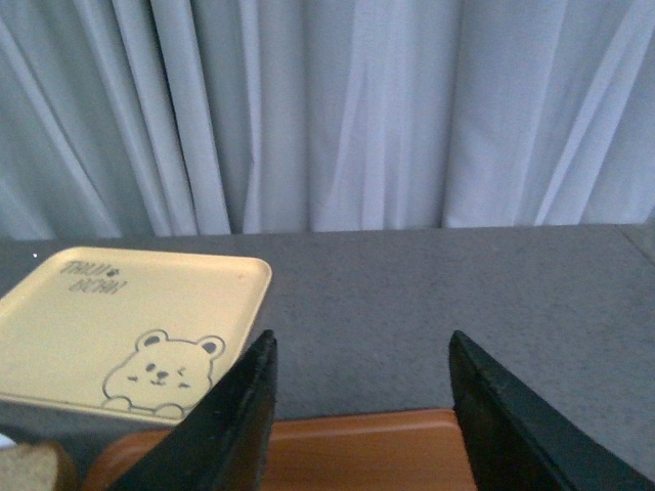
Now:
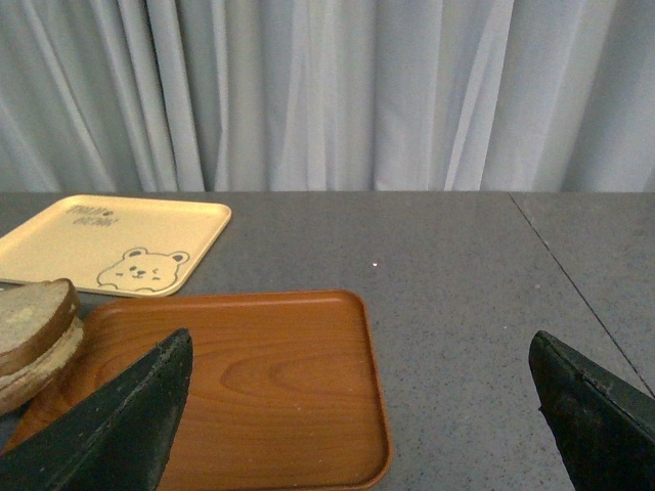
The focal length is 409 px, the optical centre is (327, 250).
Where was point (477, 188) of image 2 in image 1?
[576, 221]
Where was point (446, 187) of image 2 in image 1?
[537, 221]
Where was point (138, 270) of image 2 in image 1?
[158, 371]
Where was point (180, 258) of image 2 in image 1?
[213, 347]
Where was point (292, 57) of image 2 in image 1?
[350, 67]
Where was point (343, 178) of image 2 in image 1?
[404, 213]
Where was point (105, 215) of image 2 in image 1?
[110, 275]
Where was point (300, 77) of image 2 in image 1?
[359, 92]
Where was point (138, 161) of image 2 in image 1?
[147, 201]
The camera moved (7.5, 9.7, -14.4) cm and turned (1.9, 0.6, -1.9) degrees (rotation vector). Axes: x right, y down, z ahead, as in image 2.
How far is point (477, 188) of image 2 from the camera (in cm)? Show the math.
Same point in image 1: (576, 221)
Lens distortion: small
Corrected for the turn = (576, 221) rotated by (-1.9, -0.6, 1.9) degrees = (570, 243)
Disparity in x = 570 − 477 = 93 px
Pixels from centre = 570 − 327 = 243 px
Depth = (focal length × move right − pixels from centre × move ahead) ÷ disparity = (409 × 7.5 − 243 × (-14.4)) ÷ 93 = (3067.5 − (-3499.2)) ÷ 93 = 6566.7 ÷ 93 = 70.6 cm
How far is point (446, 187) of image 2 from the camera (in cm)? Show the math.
Same point in image 1: (537, 221)
Lens distortion: small
Corrected for the turn = (537, 221) rotated by (-1.9, -0.6, 1.9) degrees = (532, 242)
Disparity in x = 532 − 446 = 86 px
Pixels from centre = 532 − 327 = 205 px
Depth = (focal length × move right − pixels from centre × move ahead) ÷ disparity = (409 × 7.5 − 205 × (-14.4)) ÷ 86 = (3067.5 − (-2952)) ÷ 86 = 6019.5 ÷ 86 = 70.0 cm
